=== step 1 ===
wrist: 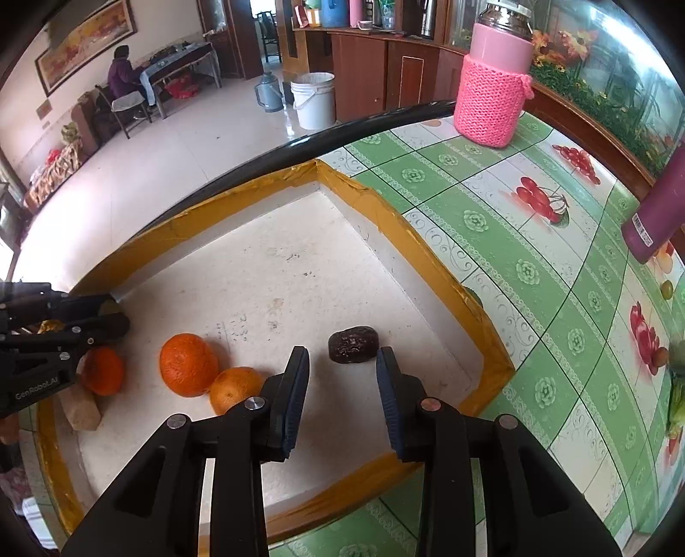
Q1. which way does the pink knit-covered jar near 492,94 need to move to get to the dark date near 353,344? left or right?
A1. left

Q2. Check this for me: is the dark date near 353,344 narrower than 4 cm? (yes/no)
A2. yes

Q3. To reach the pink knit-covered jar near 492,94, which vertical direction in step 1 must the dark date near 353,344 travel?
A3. up

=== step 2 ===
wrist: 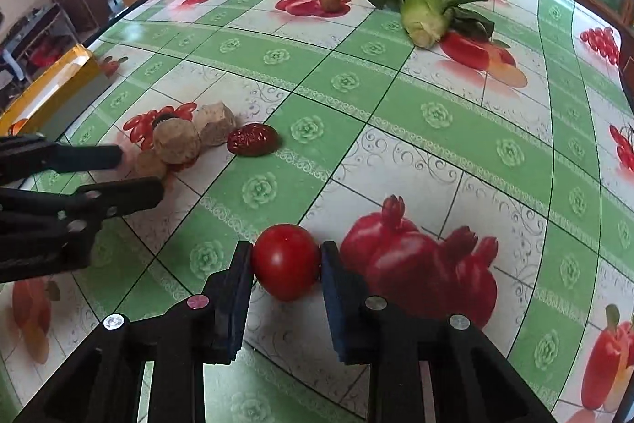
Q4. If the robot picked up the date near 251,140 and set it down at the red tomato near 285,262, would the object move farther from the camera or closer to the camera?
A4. closer

